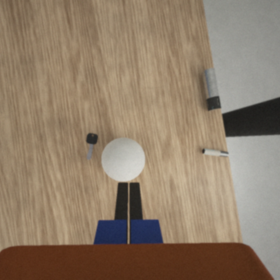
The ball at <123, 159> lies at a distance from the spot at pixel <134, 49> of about 7.9 inches.
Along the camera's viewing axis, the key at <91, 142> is 10.2 inches out.
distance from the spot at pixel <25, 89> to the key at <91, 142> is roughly 5.7 inches
